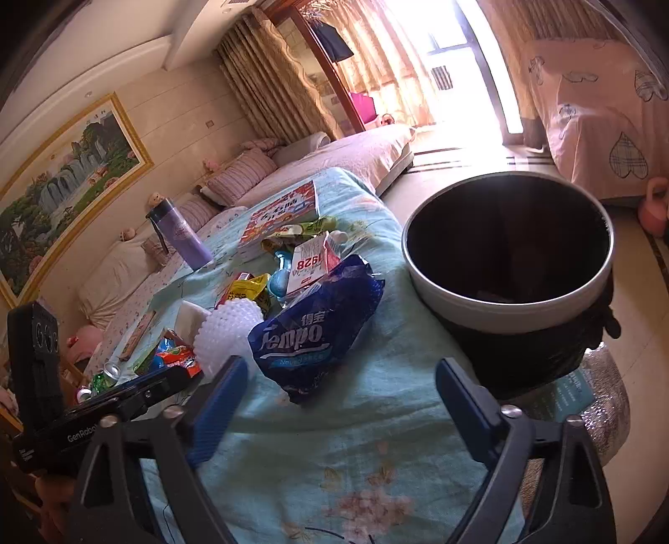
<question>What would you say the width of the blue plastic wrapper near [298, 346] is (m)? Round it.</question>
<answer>~0.05 m</answer>
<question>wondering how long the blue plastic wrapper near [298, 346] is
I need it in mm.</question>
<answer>~99 mm</answer>
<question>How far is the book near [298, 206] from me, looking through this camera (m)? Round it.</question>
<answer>~0.45 m</answer>
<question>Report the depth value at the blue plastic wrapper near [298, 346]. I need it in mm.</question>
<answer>~162 mm</answer>
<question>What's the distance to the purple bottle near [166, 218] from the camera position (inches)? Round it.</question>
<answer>~18 in</answer>
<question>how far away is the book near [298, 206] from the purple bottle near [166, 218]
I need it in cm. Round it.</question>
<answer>~32 cm</answer>
